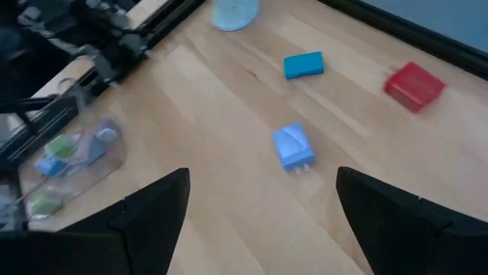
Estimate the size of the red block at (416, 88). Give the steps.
True size ≈ 5.7 cm
Edge pixels: (396, 73), (431, 100)
Size in pixels = √((431 − 396)² + (100 − 73)²) = 44 px
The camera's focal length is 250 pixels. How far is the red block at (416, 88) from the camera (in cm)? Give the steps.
Depth = focal length × true size / size in pixels = 250 × 5.7 / 44 = 32.4 cm
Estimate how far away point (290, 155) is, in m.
0.341
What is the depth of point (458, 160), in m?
0.297
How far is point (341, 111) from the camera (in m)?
0.371
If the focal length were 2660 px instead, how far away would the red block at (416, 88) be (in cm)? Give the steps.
Depth = focal length × true size / size in pixels = 2660 × 5.7 / 44 = 344.6 cm
